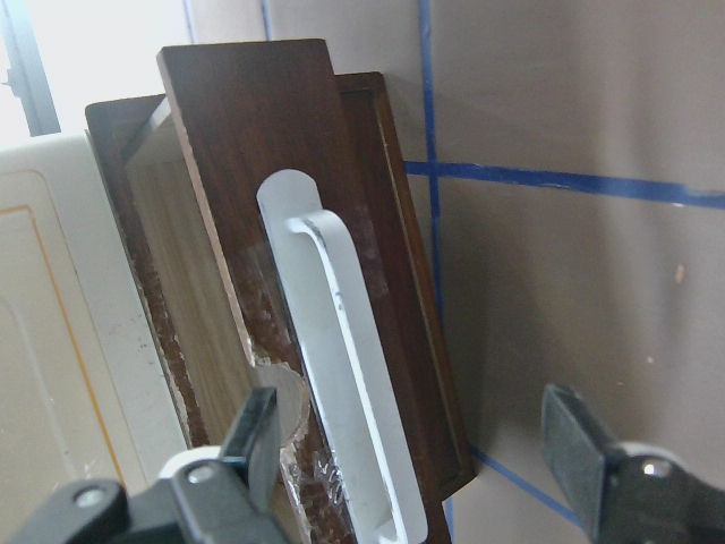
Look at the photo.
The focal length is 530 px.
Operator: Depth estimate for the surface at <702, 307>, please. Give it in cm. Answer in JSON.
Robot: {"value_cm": 25.2}
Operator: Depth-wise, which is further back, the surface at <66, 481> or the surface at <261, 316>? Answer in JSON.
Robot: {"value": "surface at <66, 481>"}
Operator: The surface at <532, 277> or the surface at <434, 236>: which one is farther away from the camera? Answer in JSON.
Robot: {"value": "surface at <434, 236>"}
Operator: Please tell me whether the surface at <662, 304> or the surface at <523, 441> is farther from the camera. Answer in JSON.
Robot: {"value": "surface at <523, 441>"}
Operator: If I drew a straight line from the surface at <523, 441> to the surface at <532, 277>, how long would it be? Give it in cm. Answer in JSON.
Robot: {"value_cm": 13.1}
